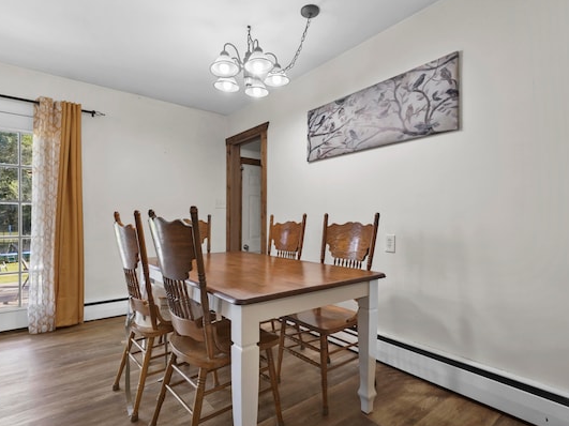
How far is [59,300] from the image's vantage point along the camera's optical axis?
3.06m

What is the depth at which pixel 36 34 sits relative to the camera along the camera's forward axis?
8.15 feet

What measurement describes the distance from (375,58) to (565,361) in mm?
2241

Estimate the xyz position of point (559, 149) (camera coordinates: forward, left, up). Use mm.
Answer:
(1522, -1359, 314)

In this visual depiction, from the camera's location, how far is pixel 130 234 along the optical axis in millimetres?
1679

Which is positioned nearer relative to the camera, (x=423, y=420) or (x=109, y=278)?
(x=423, y=420)

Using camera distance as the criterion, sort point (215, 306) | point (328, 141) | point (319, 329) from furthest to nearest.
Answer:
point (328, 141) → point (319, 329) → point (215, 306)

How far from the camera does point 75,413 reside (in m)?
1.70

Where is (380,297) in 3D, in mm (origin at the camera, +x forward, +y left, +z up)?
(2348, -731, -637)

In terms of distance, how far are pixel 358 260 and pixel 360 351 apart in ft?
1.84

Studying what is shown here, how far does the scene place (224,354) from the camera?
54.2 inches

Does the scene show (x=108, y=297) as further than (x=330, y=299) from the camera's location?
Yes

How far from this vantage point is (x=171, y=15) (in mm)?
2220

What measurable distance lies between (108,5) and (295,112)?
1.69 m

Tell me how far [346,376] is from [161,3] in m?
2.76

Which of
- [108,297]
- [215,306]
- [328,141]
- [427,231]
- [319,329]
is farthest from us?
[108,297]

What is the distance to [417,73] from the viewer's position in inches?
83.3

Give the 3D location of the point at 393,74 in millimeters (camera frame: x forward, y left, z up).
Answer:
(2291, -798, 1009)

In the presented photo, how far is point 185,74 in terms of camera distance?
3120 mm

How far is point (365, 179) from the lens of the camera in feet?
8.15

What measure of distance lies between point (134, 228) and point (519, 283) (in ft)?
6.84

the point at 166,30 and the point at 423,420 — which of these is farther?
the point at 166,30

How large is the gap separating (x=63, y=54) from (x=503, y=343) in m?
3.89
